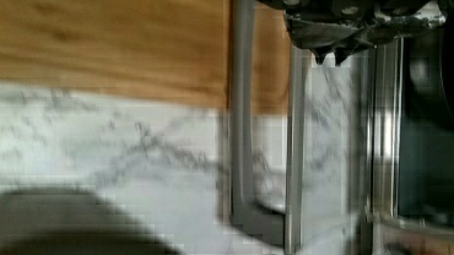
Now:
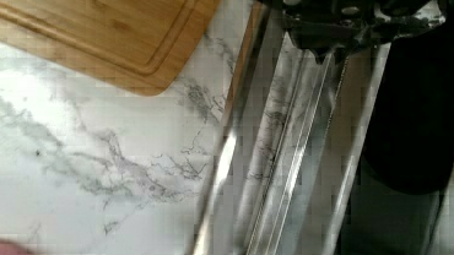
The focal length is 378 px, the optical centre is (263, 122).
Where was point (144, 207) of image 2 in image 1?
hidden
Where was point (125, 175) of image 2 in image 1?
[275, 184]
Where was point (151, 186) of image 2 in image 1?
hidden
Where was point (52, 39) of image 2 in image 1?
[218, 91]
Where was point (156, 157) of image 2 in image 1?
hidden
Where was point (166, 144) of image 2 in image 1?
hidden
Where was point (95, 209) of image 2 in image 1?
hidden
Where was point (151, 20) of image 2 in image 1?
[275, 52]
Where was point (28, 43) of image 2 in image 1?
[203, 99]
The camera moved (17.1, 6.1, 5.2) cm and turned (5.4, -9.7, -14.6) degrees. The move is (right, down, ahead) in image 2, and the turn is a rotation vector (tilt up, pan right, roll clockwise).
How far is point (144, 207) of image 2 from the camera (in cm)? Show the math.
Same point in image 1: hidden, so can't triangulate
Depth ~ 32.8 cm
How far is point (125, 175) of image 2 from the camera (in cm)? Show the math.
Same point in image 1: (275, 184)
Lens distortion: small
Corrected for the turn = (275, 184) rotated by (-5.4, 9.7, 14.6) degrees = (319, 232)
Disparity in x = 319 - 125 = 194 px
Pixels from centre = 319 - 263 = 56 px
Depth = (focal length * move right - pixels from centre * move ahead) / disparity = (378 * 17.1 - 56 * 5.2) / 194 = (6463.8 - 291.2) / 194 = 6172.6 / 194 = 31.8 cm
